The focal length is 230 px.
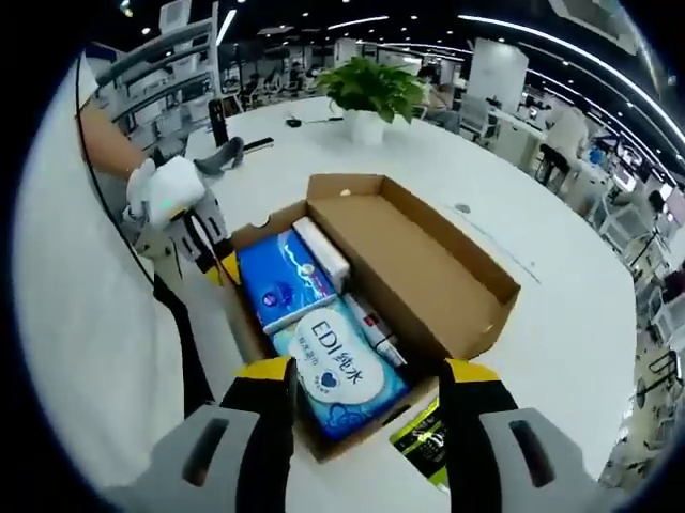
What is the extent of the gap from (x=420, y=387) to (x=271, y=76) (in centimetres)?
553.9

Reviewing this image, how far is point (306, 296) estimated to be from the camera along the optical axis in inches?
9.92

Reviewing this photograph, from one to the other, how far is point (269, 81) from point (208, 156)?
4606mm

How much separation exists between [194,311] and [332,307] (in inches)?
9.38

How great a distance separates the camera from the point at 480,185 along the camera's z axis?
1.904 feet

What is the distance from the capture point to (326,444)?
16.5 centimetres

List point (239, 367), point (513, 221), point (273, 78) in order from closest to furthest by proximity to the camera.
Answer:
point (239, 367)
point (513, 221)
point (273, 78)

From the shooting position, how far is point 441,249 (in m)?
0.330

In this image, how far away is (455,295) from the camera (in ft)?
0.844

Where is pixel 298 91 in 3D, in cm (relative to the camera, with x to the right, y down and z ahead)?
(-146.9, -399.7, 405.8)

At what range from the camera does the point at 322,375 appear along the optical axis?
0.633 ft

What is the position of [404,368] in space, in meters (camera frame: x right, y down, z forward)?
(0.050, 0.125, 0.240)

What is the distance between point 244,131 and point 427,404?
1167 millimetres

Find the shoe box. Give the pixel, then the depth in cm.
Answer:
[412, 261], 28.0 cm

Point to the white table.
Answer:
(558, 321)

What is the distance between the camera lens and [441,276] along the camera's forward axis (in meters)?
0.278

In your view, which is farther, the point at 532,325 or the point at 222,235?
the point at 532,325

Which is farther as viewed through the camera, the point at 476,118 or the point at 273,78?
the point at 273,78

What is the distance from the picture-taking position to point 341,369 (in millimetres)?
198

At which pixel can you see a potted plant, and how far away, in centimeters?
[369,96], 54.0 centimeters
